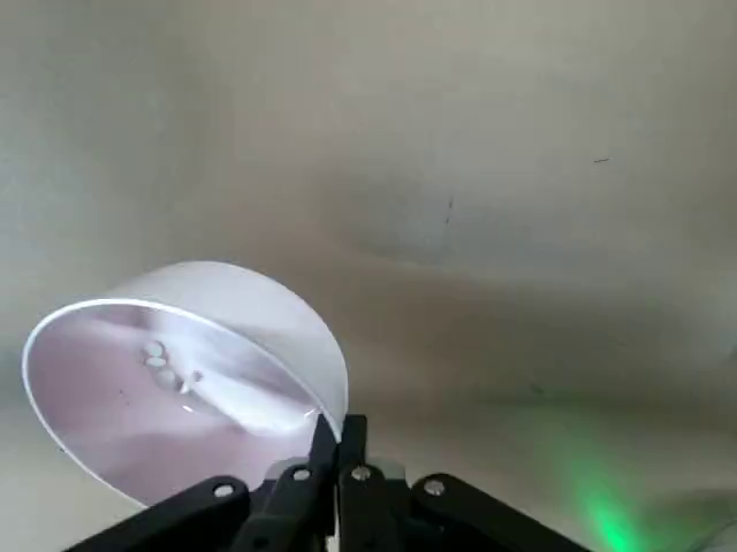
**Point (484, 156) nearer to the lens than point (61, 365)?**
Nope.

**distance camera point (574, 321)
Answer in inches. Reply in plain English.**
The image puts point (574, 321) at a depth of 14.2 inches.

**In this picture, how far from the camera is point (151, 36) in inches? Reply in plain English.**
The distance from the camera to point (151, 36) is 8.7 inches.

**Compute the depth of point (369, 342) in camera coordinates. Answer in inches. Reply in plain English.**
The distance between the lens and point (369, 342) is 13.4 inches.

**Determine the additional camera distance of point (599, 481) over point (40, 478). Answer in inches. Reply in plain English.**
From the camera, point (599, 481) is more distant than point (40, 478) by 4.9 inches.

